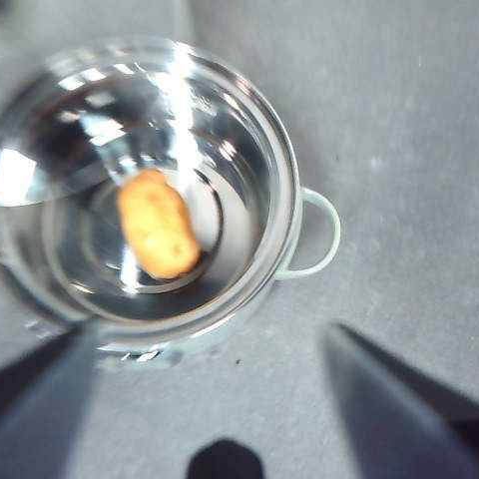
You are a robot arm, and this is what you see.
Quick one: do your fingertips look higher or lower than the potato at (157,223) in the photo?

The fingertips are lower in the photo.

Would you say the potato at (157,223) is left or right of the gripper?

I'm going with left.

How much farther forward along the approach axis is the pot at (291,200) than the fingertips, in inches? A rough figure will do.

8 inches ahead.

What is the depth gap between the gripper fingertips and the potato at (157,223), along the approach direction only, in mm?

About 213 millimetres, forward only.

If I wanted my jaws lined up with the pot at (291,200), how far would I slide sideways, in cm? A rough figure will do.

That's 5 centimetres right.

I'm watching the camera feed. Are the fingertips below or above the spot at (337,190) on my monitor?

The fingertips appear below the spot at (337,190) in the photo.

